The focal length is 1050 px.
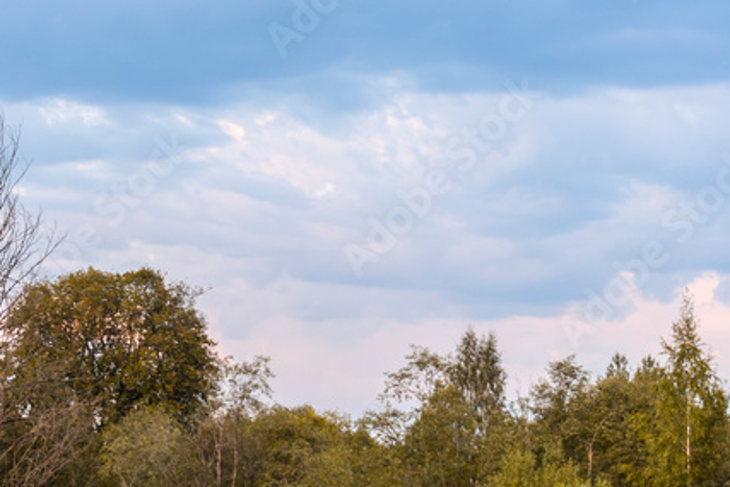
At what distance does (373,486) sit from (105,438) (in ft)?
27.3

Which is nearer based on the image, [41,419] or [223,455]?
[41,419]

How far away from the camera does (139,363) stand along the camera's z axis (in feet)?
126

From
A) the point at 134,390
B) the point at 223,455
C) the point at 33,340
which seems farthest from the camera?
the point at 134,390

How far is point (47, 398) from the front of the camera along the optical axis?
24736mm

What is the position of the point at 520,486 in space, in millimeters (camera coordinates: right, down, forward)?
(3483, 5572, 24652)

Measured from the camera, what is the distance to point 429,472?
31670 millimetres

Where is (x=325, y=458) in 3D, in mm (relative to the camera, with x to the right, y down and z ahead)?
(-1257, 6506, 31742)

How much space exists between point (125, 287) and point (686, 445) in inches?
835

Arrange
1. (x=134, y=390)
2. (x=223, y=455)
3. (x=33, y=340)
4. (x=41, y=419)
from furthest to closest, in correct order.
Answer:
(x=134, y=390), (x=223, y=455), (x=33, y=340), (x=41, y=419)

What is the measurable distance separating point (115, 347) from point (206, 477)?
9.79 metres

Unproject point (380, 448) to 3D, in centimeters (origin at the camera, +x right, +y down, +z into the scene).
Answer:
(40, 643, 3315)

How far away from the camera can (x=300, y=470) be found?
33.3 m

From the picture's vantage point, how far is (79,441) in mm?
25403

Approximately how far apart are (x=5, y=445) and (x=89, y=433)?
491 cm

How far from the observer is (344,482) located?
31720 millimetres

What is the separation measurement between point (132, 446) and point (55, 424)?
9397 mm

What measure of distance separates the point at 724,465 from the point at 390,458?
10.8 metres

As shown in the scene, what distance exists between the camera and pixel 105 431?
3408 cm

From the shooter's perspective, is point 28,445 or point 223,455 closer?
point 28,445

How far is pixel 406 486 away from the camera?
102 ft

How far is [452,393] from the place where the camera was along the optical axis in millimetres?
32492

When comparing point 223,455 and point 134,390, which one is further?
point 134,390
